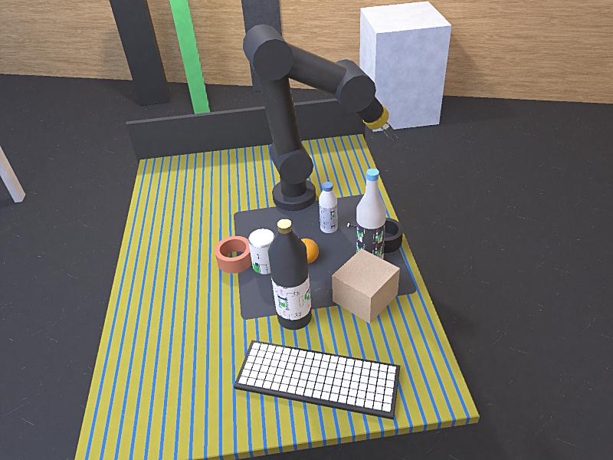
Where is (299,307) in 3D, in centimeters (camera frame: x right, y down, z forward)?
(-1.7, 18.4, 121.8)

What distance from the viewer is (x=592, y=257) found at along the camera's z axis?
2.257 meters

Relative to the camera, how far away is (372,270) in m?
1.274

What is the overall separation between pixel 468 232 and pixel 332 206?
1.183 m

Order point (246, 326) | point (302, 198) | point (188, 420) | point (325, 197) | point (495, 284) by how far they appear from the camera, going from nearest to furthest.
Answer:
point (188, 420)
point (246, 326)
point (325, 197)
point (302, 198)
point (495, 284)

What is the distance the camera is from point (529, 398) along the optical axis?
177.0cm

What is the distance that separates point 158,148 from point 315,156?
583mm

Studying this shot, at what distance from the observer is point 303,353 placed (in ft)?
3.923

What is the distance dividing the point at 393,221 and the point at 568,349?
966 millimetres

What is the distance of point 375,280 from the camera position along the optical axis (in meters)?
1.246

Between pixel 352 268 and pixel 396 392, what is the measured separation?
12.50 inches

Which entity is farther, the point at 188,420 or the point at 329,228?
the point at 329,228

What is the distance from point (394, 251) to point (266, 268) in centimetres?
37.0

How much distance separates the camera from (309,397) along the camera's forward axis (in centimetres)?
111.3

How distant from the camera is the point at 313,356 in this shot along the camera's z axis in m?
1.188

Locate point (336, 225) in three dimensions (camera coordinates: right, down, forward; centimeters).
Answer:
(9.1, -1.5, 153.5)

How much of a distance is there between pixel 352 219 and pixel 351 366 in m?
0.542

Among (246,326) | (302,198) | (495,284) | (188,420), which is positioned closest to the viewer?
(188,420)

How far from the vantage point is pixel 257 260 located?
1.384 m

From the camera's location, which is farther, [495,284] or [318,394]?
[495,284]

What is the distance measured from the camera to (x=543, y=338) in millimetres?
1953

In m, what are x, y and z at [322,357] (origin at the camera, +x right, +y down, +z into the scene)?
(0.037, 0.297, 1.189)
